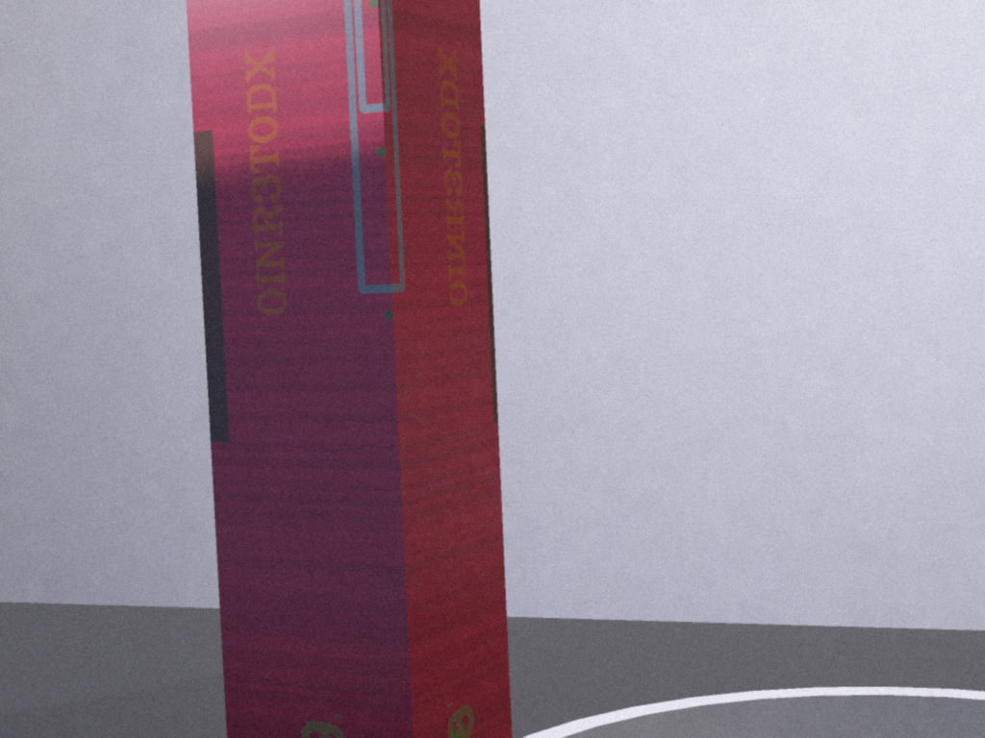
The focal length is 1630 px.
**closest to cam between the spot at (433, 213) and the spot at (695, 101)?**
The spot at (433, 213)

**In this photo, does the spot at (492, 148) lie less than 2000 millimetres from the point the shot was taken from? Yes or no?**
No

**Need depth of the spot at (380, 306) from the camera.**
305 millimetres

**How far back from the lens is the spot at (268, 310)?**
318 millimetres

**Let me check the distance from the spot at (420, 698) to the spot at (695, 101).**
2400 millimetres

**Measure the spot at (492, 148) to the spot at (380, 306), straight line.**
2508 millimetres

**Looking at this photo, what's the depth of the spot at (420, 698)?**
312 millimetres

**Could you estimate how far the spot at (476, 692) is from the camera?**
331 millimetres

